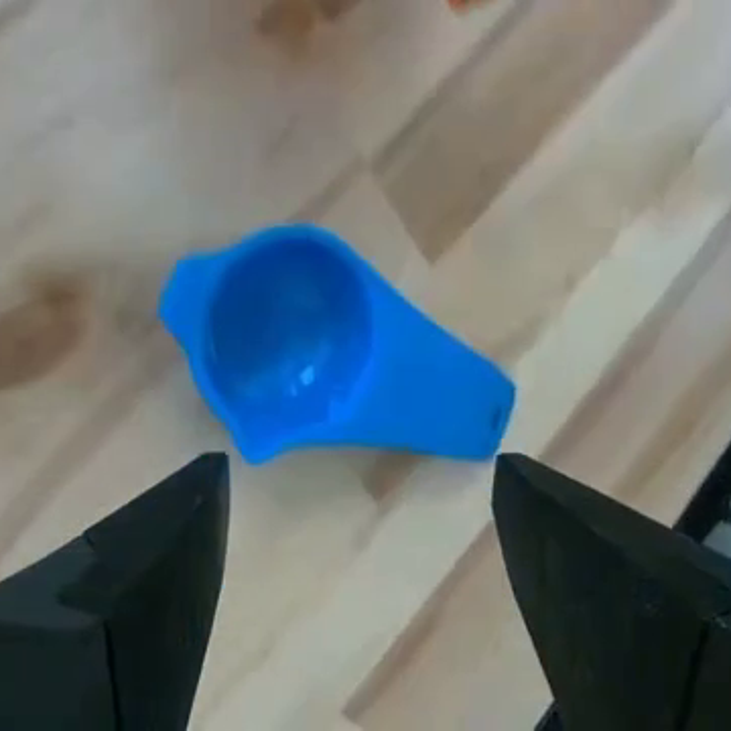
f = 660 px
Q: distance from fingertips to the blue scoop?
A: 7.0 cm
